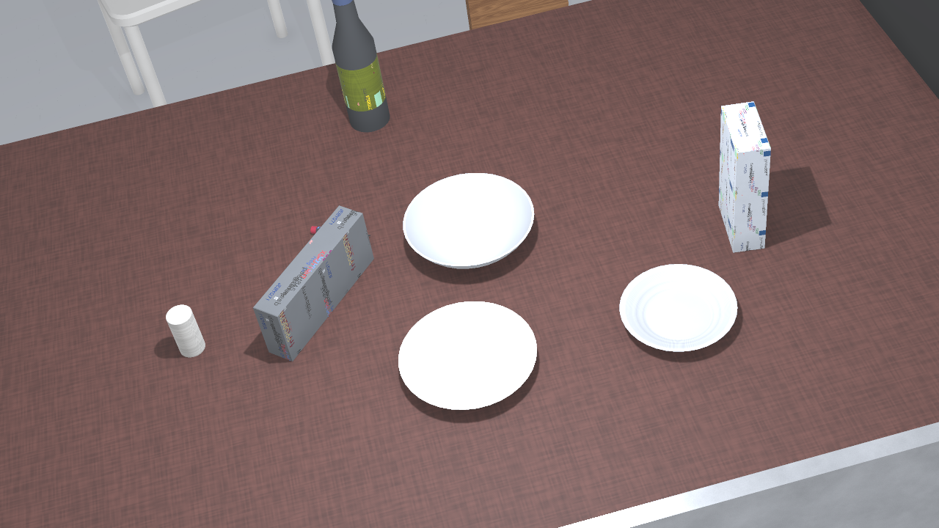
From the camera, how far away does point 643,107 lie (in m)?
1.888

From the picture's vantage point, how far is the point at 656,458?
58.07 inches

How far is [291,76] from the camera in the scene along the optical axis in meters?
2.037

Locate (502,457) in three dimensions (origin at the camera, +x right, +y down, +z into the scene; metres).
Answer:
(0.037, 0.221, 1.501)

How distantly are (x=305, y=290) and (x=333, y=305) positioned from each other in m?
0.079

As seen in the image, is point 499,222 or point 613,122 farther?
point 613,122

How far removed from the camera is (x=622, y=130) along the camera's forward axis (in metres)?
1.860

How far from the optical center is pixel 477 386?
61.85 inches

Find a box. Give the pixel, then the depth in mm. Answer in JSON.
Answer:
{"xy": [314, 283], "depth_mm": 1627}

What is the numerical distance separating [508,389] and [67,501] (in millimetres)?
531

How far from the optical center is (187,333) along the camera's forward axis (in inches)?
64.20

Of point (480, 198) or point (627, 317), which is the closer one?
point (627, 317)

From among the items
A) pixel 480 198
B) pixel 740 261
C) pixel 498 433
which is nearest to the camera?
pixel 498 433

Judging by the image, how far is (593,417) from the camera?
152.4 cm

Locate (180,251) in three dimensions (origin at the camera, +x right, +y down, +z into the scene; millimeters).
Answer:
(-395, -18, 1798)

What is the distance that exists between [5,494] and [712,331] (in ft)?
2.823

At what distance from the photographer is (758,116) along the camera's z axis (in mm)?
1588

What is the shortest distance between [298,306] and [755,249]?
58.0 cm
